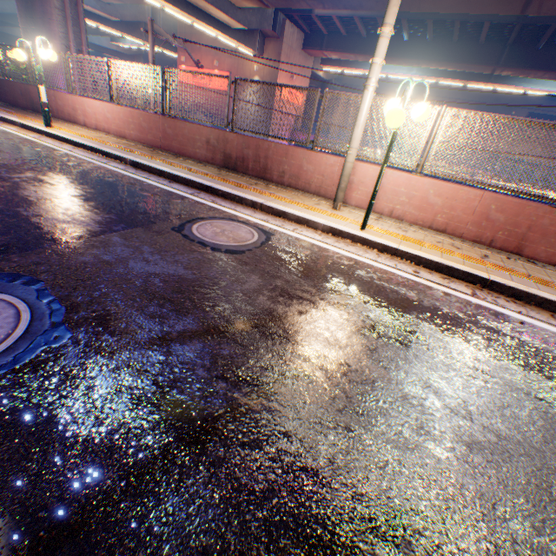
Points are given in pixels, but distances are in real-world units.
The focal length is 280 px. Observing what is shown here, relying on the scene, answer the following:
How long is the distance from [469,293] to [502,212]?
2.50 meters

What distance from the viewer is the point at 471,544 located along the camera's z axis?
1397 millimetres

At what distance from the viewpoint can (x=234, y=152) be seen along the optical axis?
7844 millimetres

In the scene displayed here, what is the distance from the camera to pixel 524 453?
1.91 m

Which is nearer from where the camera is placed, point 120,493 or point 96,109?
point 120,493

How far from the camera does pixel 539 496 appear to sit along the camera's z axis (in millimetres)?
1671

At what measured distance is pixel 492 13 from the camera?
43.5ft

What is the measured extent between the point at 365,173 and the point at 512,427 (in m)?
5.53

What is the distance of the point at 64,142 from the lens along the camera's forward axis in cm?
834

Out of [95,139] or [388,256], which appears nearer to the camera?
[388,256]

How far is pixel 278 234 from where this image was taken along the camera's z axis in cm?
482

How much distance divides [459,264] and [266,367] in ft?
12.9

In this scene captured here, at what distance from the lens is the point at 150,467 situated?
4.72 feet

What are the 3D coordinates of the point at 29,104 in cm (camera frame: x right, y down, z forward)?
(-1066, -745, 1195)

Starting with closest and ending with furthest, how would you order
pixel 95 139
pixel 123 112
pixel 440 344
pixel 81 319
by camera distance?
pixel 81 319, pixel 440 344, pixel 95 139, pixel 123 112

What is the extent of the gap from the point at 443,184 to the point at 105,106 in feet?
36.2

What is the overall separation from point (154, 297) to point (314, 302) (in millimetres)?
1657

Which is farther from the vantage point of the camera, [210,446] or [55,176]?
[55,176]

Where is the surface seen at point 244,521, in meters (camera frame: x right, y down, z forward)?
(-0.16, 1.15, 1.31)

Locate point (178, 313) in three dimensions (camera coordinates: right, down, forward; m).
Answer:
(-0.91, 0.32, 2.54)

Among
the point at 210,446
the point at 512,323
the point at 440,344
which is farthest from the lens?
the point at 512,323

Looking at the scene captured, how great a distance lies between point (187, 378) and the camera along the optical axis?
195cm

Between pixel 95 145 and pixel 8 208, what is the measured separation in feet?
17.2
